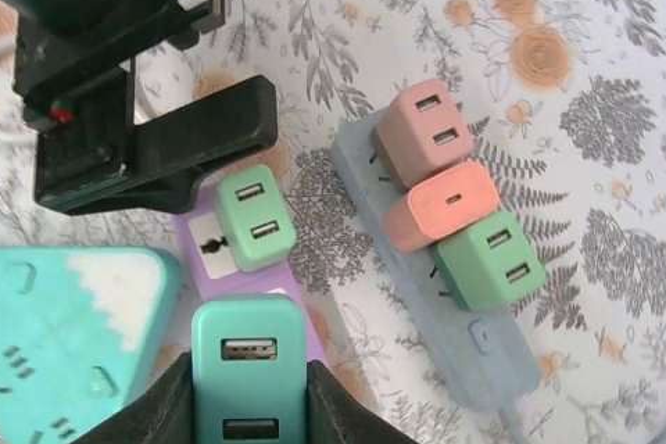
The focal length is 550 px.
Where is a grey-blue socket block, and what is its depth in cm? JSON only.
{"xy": [480, 353], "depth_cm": 29.2}
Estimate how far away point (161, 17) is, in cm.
16.0
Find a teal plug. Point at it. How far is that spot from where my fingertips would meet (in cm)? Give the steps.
Where the fingertips would meet: pixel (253, 369), depth ≈ 14.9 cm
Teal plug: pixel (249, 336), depth ≈ 12.2 cm
Ahead = object depth - fingertip depth = 12.2 - 14.9 = -2.7 cm
Right of the fingertips ≈ -0.1 cm
Down from the fingertips ≈ -1.1 cm
Distance = sqrt(ahead^2 + right^2 + down^2) = sqrt((-2.7)^2 + (-0.1)^2 + (-1.1)^2) = 2.9 cm
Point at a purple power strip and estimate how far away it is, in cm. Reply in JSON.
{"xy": [218, 276], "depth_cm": 28.1}
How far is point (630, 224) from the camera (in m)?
0.337
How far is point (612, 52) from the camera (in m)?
0.347
